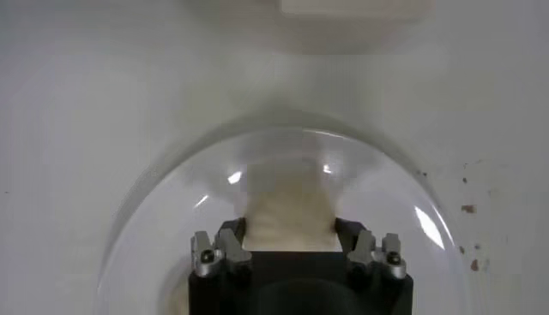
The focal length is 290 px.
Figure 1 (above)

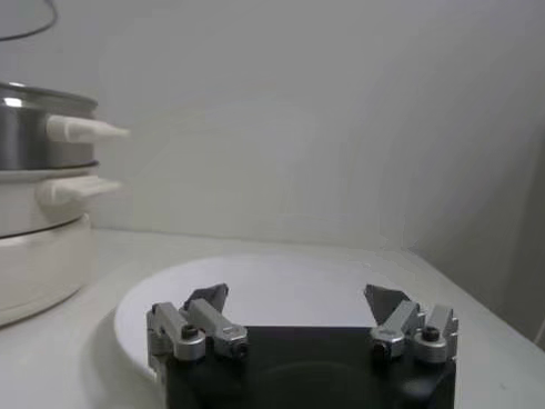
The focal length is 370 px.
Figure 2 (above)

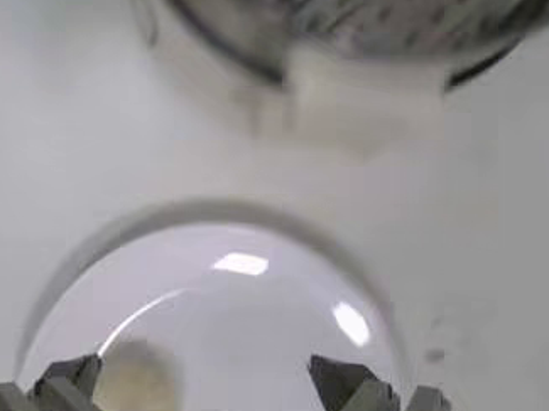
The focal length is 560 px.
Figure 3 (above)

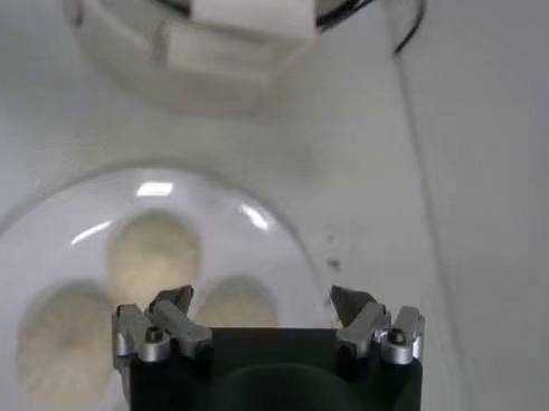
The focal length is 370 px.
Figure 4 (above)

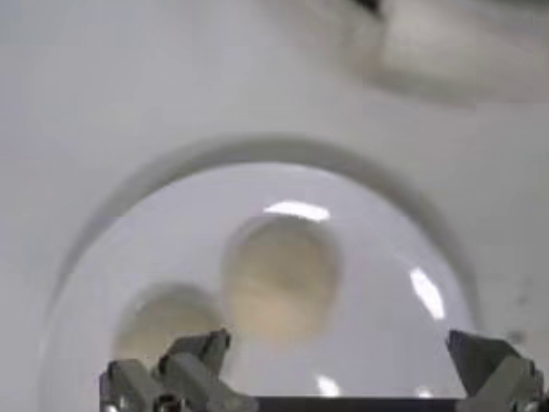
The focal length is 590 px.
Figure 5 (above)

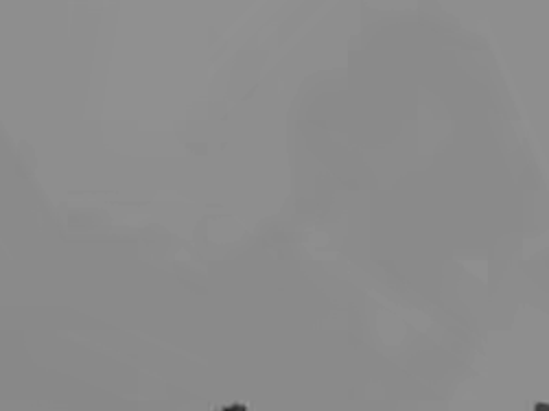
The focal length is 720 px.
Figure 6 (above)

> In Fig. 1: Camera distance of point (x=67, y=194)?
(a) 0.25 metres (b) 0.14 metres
(a) 0.25 metres
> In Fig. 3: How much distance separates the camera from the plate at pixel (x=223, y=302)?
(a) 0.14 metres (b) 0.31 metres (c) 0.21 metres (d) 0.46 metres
(d) 0.46 metres
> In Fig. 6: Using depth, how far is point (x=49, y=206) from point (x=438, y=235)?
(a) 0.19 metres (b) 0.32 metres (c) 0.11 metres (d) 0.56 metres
(b) 0.32 metres
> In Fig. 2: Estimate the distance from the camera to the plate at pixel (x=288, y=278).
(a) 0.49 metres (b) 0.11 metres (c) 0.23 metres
(a) 0.49 metres
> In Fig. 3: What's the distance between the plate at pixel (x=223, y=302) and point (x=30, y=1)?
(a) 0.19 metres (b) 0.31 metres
(b) 0.31 metres
